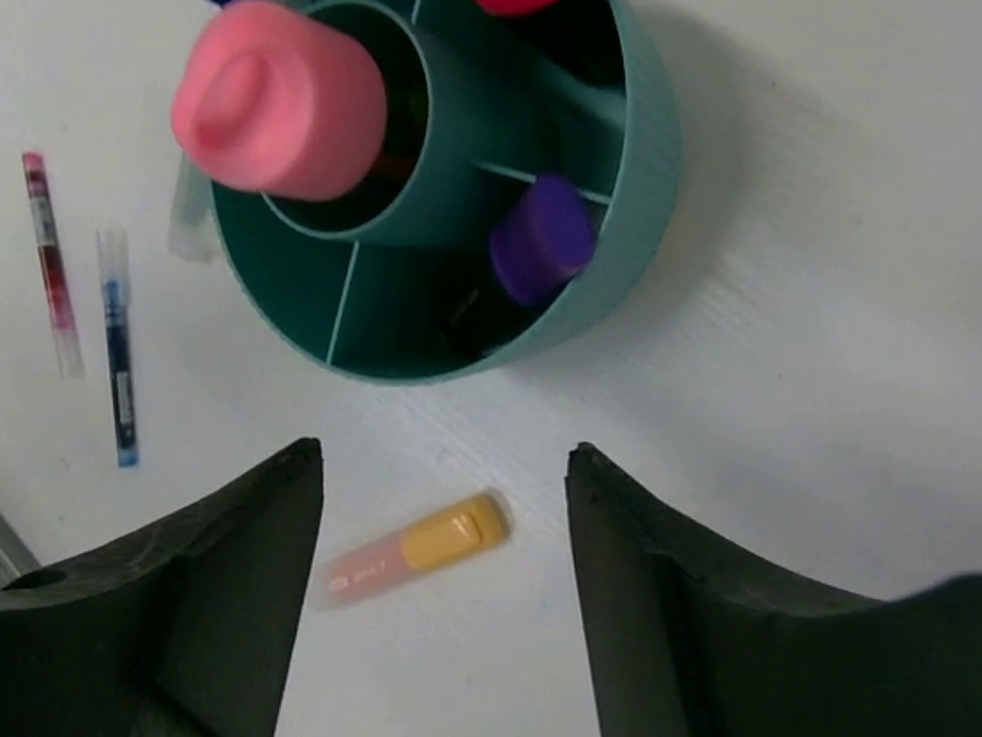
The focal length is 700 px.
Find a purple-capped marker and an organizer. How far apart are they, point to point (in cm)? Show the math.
Purple-capped marker: pixel (539, 241), depth ≈ 17.6 cm
Organizer: pixel (645, 144), depth ≈ 18.2 cm
Gap across the image ≈ 3.9 cm
Depth gap = 18.2 - 17.6 = 0.6 cm
Straight-line distance = √(gap across the image² + depth gap²) = √(3.9² + 0.6²) = 3.9 cm
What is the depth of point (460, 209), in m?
0.199
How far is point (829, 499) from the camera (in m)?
0.246
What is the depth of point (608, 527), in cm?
10.2
